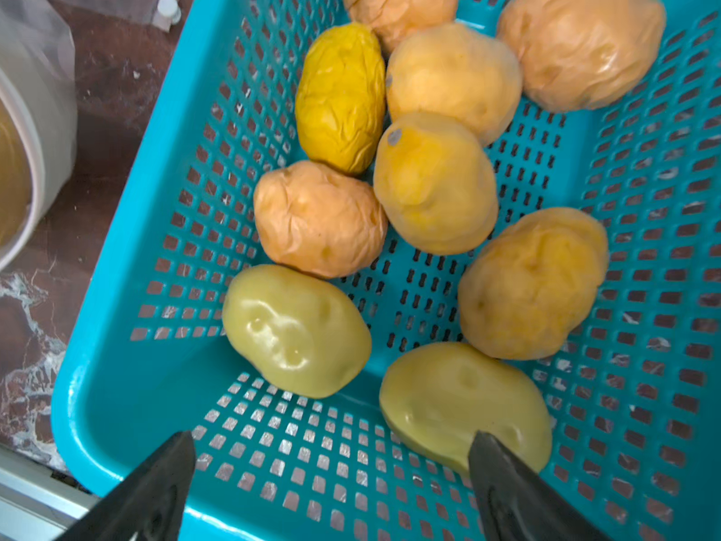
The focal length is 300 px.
Which is closest to the pincers, the pale yellow potato at (533, 278) or the blue basket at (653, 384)?
(A) the pale yellow potato (B) the blue basket
Answer:
(A)
